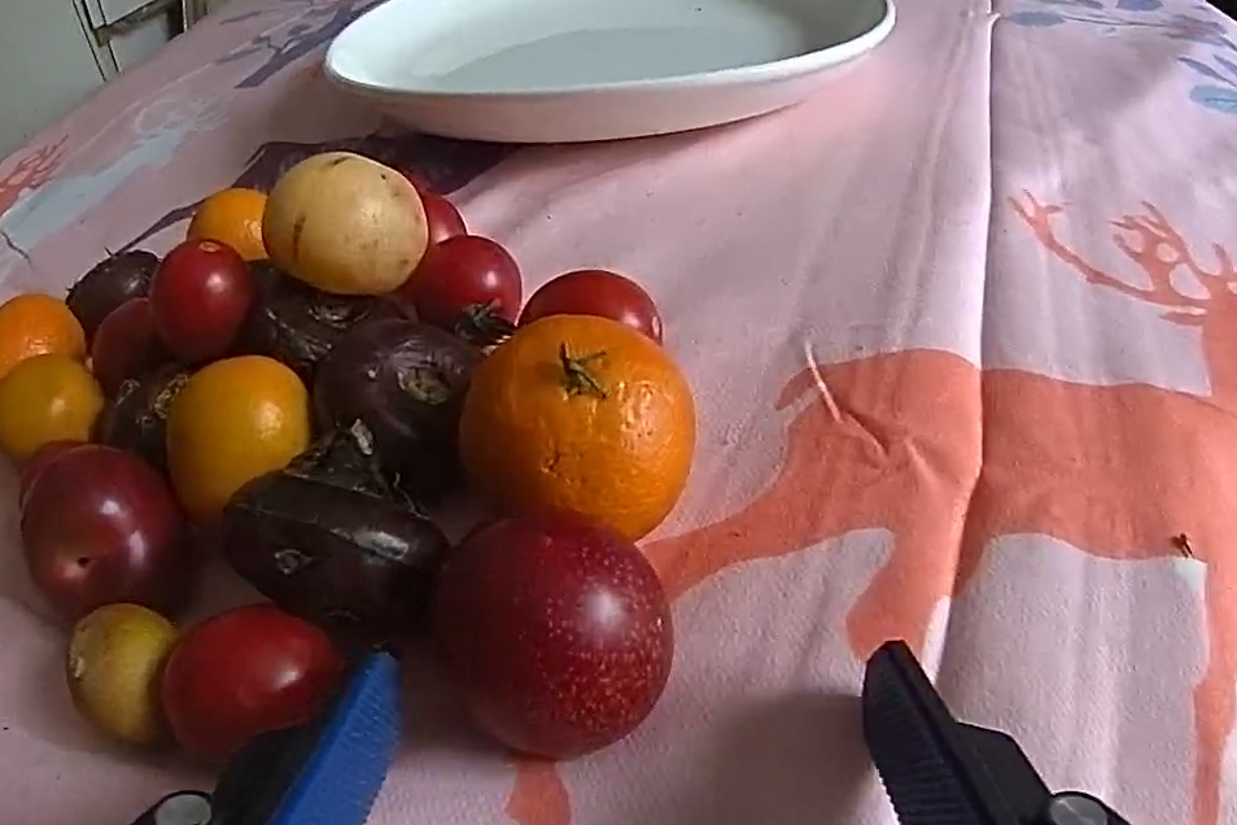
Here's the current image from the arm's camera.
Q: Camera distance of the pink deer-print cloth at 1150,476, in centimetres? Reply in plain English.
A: From the viewpoint of this photo, the pink deer-print cloth at 1150,476 is 14.9 centimetres away.
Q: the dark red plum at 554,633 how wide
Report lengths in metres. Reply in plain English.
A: Width-wise, the dark red plum at 554,633 comes in at 0.035 metres.
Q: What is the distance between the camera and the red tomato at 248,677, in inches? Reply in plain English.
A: In camera coordinates, the red tomato at 248,677 has a depth of 4.4 inches.
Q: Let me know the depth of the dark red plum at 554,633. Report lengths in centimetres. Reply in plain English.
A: Measured from the camera, the dark red plum at 554,633 is 11.0 centimetres away.
